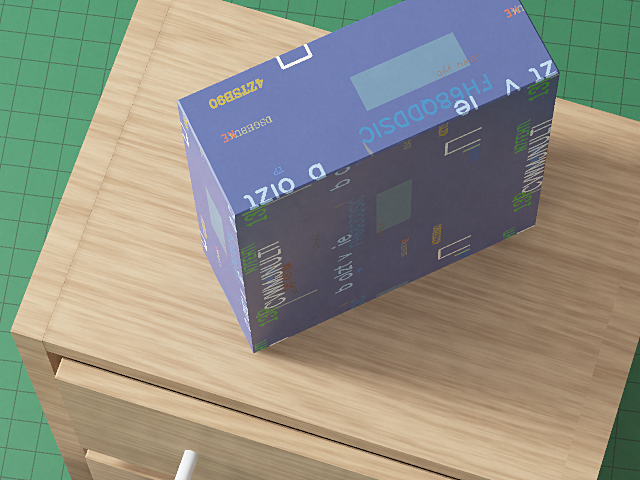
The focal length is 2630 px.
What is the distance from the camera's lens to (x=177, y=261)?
1.360 m

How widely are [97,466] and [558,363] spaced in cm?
31.3

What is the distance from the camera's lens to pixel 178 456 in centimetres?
142.9

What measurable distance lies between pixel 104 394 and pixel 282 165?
9.56 inches

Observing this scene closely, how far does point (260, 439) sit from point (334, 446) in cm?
3.8

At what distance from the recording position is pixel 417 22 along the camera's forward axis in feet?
3.898

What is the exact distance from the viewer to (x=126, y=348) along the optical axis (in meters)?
1.344

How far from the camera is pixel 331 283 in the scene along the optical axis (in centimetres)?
129.8

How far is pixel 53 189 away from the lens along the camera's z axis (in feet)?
5.652

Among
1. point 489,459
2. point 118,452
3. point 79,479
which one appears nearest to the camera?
point 489,459

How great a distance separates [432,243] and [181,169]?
0.150 metres

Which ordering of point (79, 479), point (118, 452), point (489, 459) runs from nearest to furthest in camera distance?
1. point (489, 459)
2. point (118, 452)
3. point (79, 479)

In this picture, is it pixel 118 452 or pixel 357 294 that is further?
pixel 118 452

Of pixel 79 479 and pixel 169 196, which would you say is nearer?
pixel 169 196

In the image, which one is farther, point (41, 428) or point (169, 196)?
point (41, 428)

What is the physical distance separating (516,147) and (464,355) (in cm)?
14.3

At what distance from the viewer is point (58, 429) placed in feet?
4.958

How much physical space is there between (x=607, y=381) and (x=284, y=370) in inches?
6.46

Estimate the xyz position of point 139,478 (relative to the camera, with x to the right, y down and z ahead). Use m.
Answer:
(-0.104, 0.137, 1.508)

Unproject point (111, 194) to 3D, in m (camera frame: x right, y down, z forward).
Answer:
(-0.109, -0.024, 1.374)

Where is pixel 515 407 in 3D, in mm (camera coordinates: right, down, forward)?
(99, 85, 1329)

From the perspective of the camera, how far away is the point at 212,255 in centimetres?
132.6

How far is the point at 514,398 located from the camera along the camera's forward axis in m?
1.331
